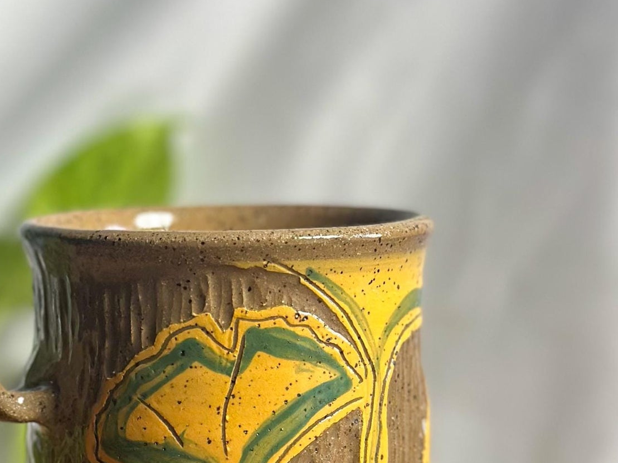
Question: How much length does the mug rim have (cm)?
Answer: 8.7cm

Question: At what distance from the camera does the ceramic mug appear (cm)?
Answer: 44.6cm

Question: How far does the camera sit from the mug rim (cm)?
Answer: 43.8cm

